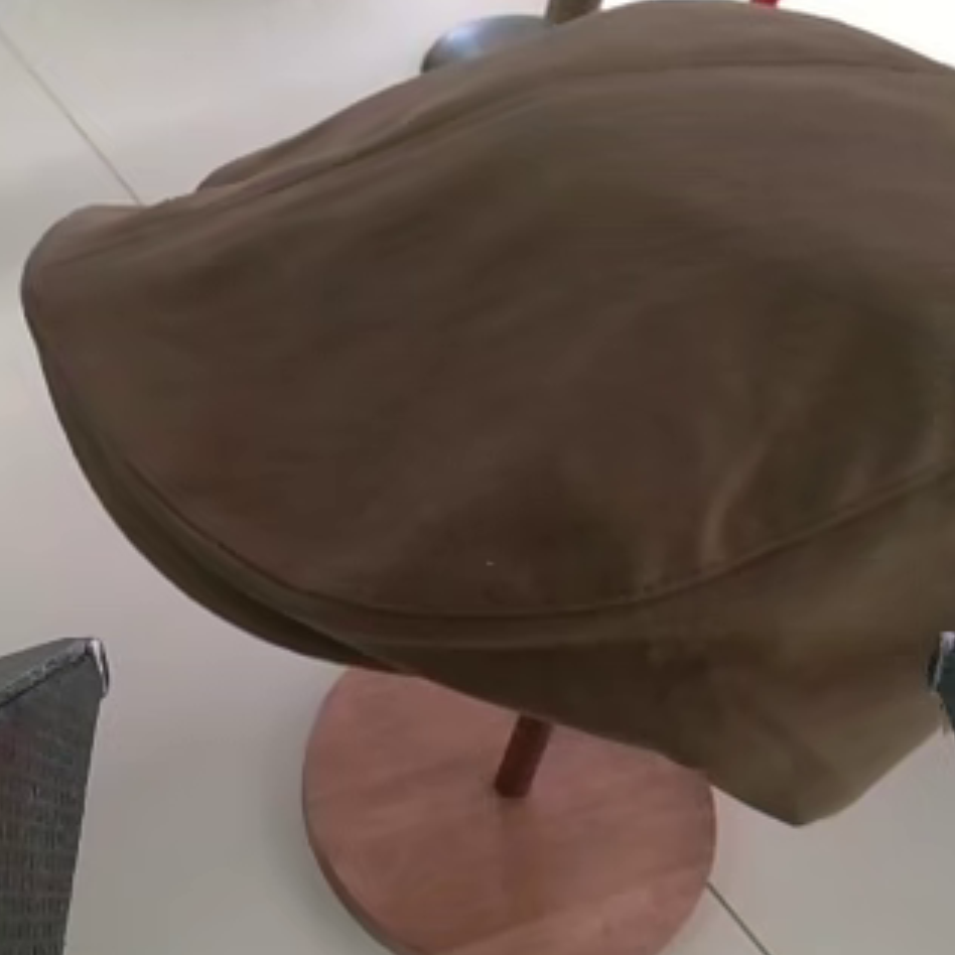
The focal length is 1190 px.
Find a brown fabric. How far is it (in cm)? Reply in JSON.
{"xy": [669, 364], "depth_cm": 18.8}
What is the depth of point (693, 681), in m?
0.199
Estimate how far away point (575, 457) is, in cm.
18.6
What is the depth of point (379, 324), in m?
0.210
